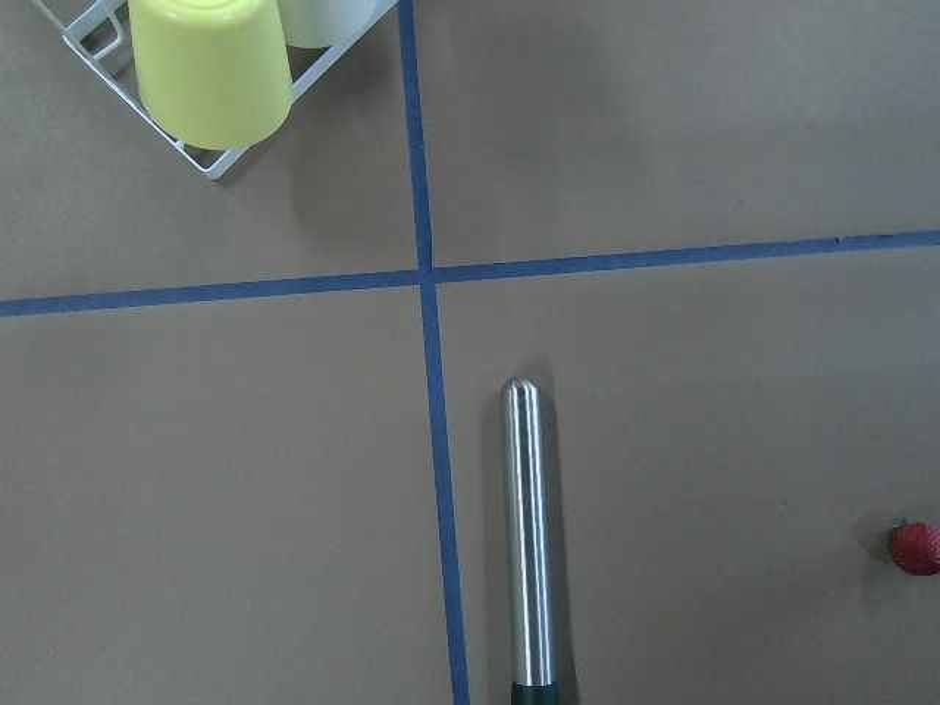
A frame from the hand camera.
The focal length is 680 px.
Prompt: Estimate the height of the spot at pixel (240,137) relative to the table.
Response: 8.7 cm

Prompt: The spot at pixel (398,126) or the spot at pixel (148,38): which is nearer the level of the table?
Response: the spot at pixel (398,126)

